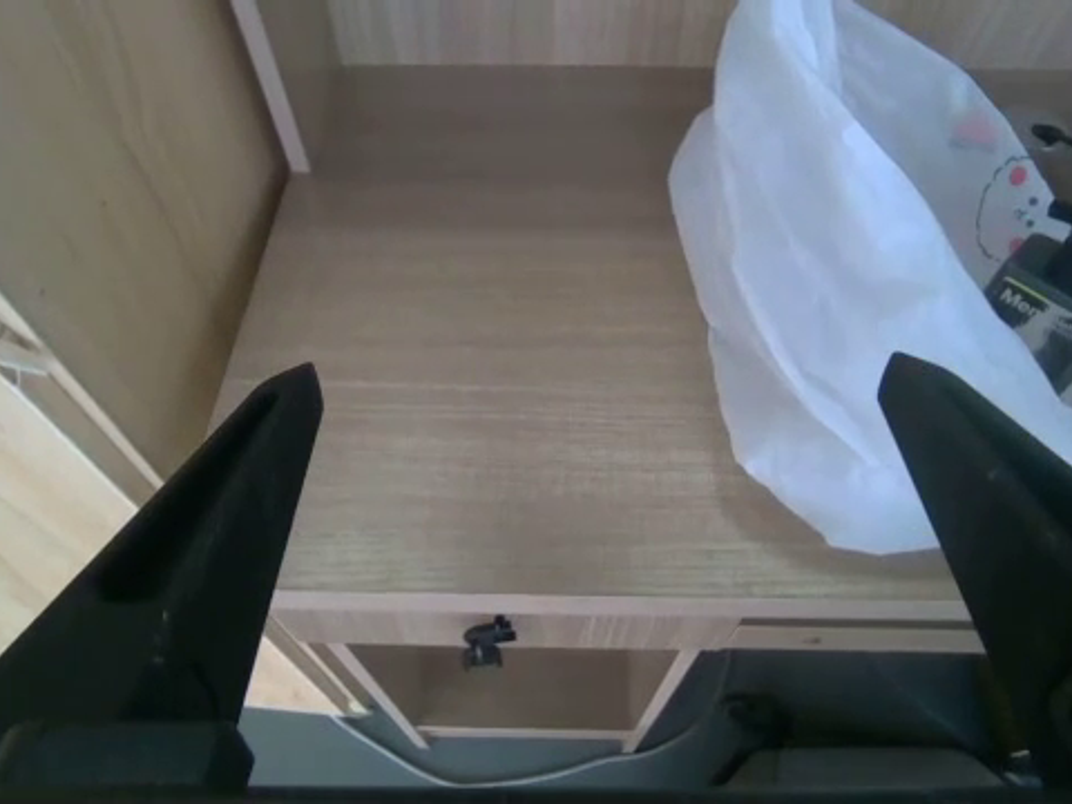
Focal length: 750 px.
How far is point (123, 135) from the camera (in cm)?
38.4
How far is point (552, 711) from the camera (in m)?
0.91
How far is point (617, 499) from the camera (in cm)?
39.9
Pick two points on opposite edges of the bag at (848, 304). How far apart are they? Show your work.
True size ≈ 22.3 cm
Edge pixels: (716, 372), (1049, 204)
Size in pixels = √((1049 - 716)² + (372 - 204)²) = 373 px
